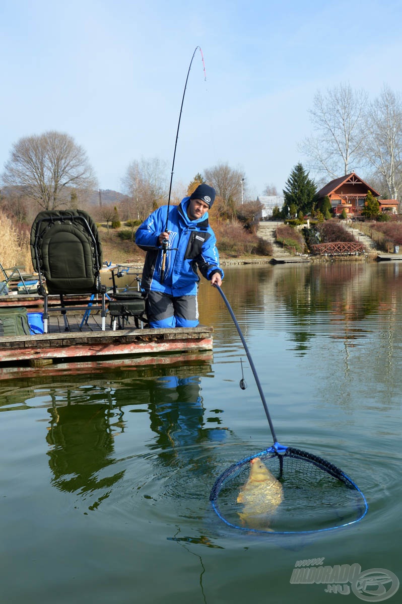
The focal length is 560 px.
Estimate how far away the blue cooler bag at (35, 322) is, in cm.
946.1
